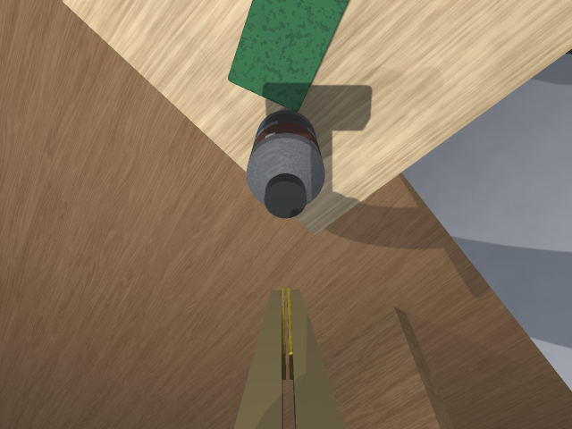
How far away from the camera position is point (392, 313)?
145.7 cm

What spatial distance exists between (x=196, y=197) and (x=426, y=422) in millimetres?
1153

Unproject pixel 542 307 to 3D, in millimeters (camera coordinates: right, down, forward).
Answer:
(355, 129, 424)

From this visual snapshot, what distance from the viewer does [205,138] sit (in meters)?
1.05

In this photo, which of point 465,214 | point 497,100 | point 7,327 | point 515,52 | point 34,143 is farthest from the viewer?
point 7,327

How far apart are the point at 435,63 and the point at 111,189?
117.4 centimetres

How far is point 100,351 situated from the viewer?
1.67 meters

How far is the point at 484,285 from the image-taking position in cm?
140.4

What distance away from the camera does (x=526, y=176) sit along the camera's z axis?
547 millimetres

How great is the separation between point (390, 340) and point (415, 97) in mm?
1325

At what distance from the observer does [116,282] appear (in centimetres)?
140.2

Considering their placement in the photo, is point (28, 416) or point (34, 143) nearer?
point (34, 143)

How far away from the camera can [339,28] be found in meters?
0.28

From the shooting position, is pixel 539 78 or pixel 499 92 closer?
pixel 499 92

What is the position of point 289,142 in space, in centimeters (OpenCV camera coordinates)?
(0.2, -5.5, 23.3)

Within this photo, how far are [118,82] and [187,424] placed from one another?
216.2cm

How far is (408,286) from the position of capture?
1.41 meters
